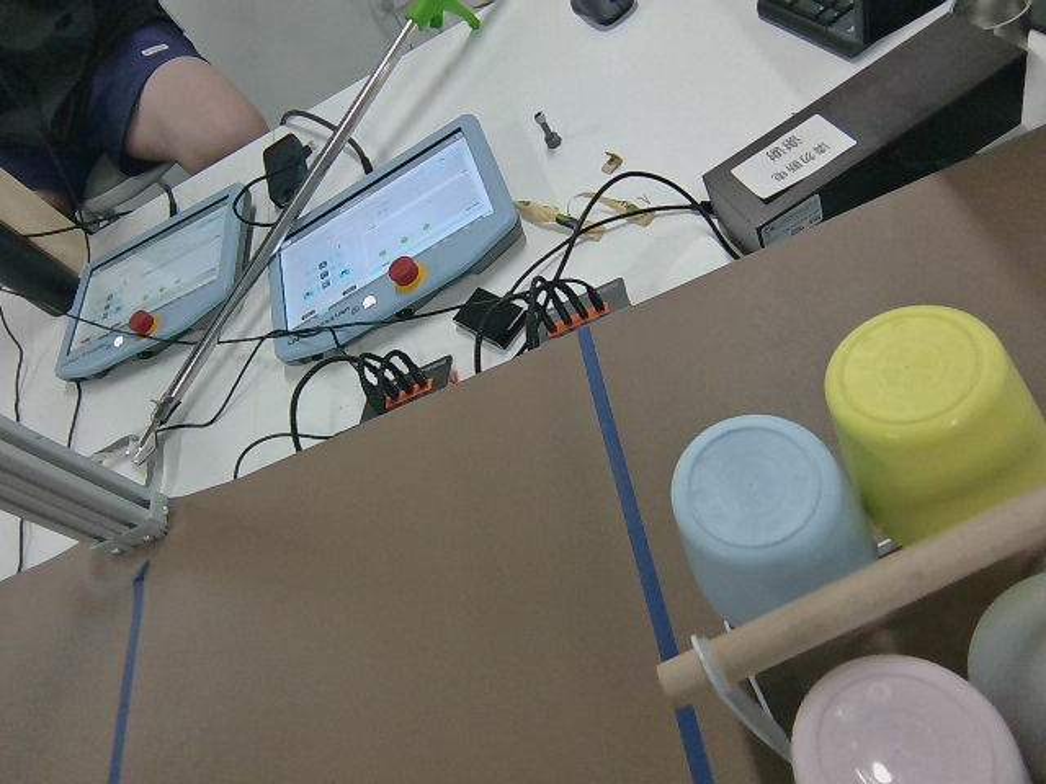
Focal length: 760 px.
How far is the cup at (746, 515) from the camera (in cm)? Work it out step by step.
Physical span ≈ 5.9 cm
Opposite edges: (683, 545), (841, 471)
Apparent span = √((841 − 683)² + (545 − 471)²) = 174 px
Distance from the camera = focal length × physical span ÷ apparent span = 760 × 5.9 ÷ 174 = 25.8 cm
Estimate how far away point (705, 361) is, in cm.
48.0
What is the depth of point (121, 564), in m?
0.62
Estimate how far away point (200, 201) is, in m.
1.09
